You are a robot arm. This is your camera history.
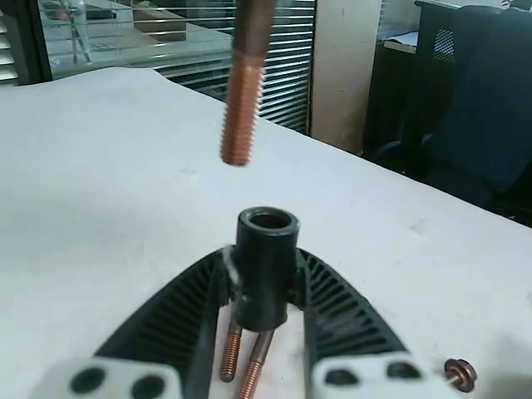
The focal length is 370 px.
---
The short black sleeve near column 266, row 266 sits 0.114 m from the camera.
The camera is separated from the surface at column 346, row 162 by 0.490 m.
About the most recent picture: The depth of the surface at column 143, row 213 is 0.336 m.
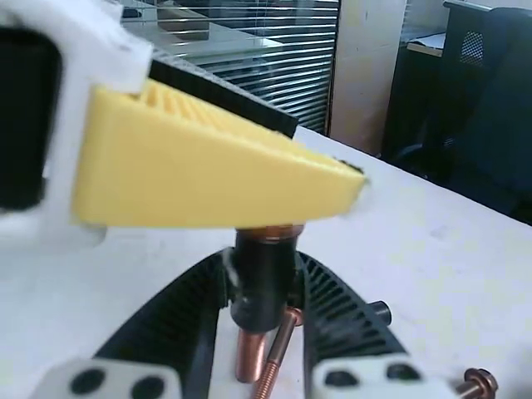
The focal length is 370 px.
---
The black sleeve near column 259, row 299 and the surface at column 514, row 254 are 0.347 m apart.
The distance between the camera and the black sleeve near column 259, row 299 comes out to 0.117 m.
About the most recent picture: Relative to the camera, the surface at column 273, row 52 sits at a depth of 1.073 m.
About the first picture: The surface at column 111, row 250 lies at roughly 0.293 m from the camera.
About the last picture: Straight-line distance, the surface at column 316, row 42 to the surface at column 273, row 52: 0.169 m.
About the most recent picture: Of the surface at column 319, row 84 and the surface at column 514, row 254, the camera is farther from the surface at column 319, row 84.
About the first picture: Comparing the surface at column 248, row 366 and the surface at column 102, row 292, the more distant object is the surface at column 102, row 292.
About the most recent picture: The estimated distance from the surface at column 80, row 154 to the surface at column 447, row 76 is 0.606 m.
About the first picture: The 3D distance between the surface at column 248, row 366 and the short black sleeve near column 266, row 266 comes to 0.135 m.
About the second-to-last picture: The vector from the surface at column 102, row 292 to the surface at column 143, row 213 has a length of 0.093 m.
